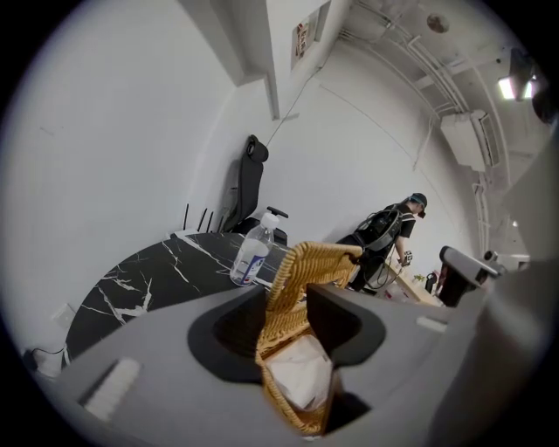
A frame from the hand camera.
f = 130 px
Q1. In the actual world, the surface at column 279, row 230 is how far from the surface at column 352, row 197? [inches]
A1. They're about 38.0 in apart.

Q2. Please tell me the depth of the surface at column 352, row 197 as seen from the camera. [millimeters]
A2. Estimated at 1463 mm.

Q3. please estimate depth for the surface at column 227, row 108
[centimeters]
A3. 55.3 cm.

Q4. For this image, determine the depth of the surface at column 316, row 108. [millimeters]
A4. Somewhere near 1112 mm.

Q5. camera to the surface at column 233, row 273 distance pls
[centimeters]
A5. Looks like 27.6 cm.

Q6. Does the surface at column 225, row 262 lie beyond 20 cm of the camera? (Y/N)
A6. Y

